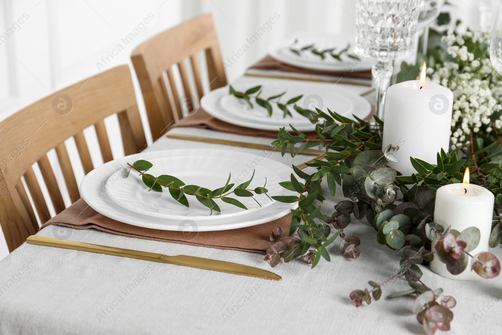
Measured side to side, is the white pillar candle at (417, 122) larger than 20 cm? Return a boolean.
false
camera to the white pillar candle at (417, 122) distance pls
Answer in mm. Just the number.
745
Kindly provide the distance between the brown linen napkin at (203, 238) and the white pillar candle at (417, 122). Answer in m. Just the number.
0.251
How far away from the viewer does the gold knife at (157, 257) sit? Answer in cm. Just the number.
68.3
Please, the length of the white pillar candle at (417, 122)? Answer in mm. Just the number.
114
